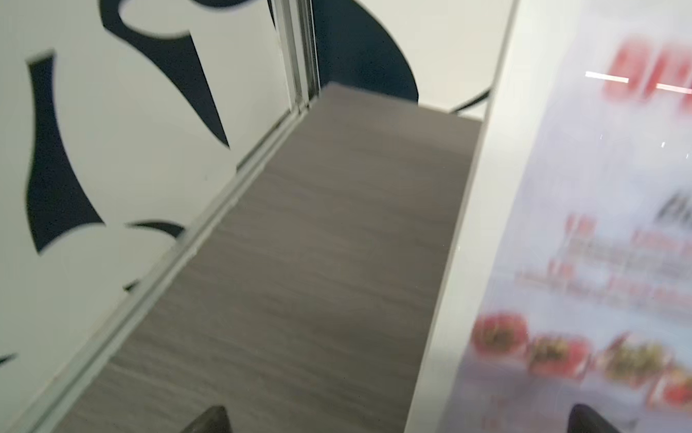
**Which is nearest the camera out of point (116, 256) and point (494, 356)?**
point (494, 356)

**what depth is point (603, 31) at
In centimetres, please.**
around 6.2 cm

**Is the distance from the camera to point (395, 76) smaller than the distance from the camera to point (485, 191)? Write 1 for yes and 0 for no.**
0

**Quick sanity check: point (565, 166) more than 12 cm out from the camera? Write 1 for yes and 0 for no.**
0

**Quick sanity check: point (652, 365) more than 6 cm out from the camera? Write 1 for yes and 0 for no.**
1

